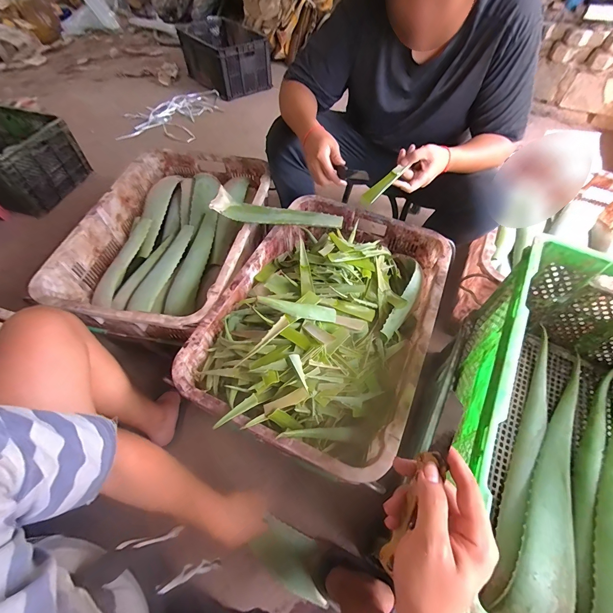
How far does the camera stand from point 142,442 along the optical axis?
0.452m

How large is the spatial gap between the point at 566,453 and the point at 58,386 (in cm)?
97.5

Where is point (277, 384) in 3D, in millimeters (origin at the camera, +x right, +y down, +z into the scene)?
(-58, 158, 617)

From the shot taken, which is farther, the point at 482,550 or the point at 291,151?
the point at 291,151

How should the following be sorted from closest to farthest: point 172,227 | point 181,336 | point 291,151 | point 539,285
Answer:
point 539,285 < point 181,336 < point 291,151 < point 172,227

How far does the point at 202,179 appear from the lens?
1.081m

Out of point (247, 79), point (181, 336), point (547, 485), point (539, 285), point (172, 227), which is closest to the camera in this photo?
point (547, 485)

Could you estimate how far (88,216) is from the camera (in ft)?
2.933

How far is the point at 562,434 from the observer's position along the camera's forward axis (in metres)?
0.648

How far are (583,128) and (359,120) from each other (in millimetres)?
1986

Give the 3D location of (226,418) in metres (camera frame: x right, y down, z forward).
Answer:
(-0.149, 0.208, 0.567)

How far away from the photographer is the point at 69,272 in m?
0.858

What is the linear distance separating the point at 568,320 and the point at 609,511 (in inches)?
15.03

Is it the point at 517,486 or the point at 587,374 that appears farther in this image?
the point at 587,374

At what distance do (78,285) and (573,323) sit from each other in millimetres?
1306

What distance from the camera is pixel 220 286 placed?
766 millimetres

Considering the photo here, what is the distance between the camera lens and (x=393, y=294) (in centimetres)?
75.4

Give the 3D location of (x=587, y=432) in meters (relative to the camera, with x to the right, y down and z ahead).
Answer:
(0.610, 0.274, 0.665)

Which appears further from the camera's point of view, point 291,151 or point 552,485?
point 291,151

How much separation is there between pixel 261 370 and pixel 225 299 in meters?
0.215

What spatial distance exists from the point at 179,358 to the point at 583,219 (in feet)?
4.573

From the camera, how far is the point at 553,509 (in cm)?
53.4

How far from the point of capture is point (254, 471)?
0.921 meters
